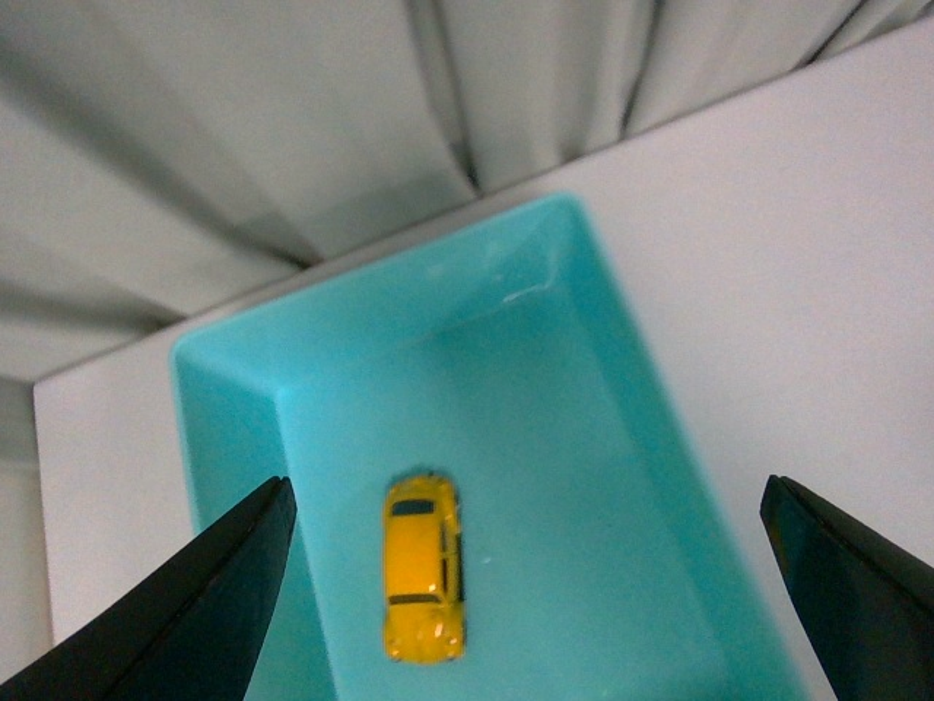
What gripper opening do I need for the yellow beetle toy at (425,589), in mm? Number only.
45

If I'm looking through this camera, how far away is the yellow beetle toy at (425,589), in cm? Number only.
31.5

